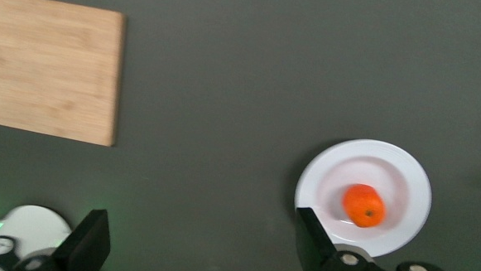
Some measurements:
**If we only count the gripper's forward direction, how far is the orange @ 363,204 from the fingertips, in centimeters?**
About 34.6 centimeters

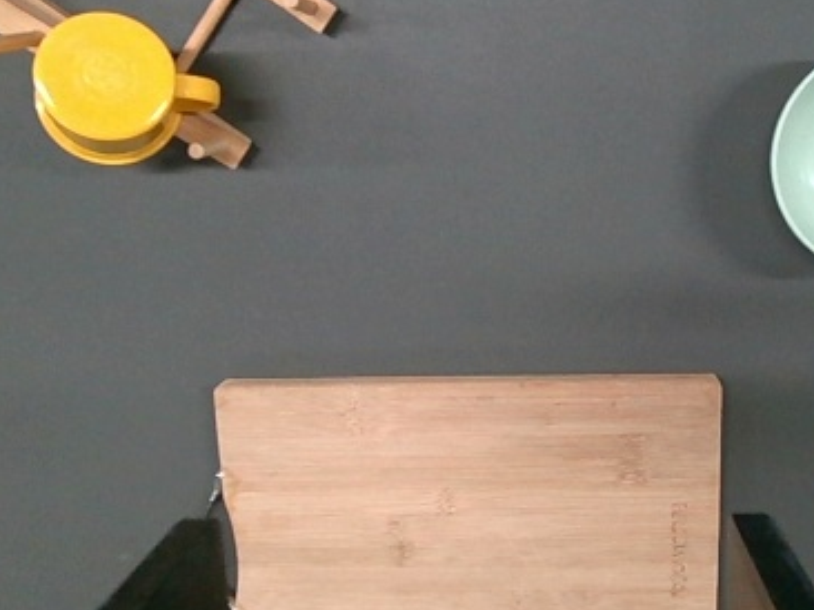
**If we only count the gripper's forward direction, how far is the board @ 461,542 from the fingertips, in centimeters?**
About 39.9 centimeters

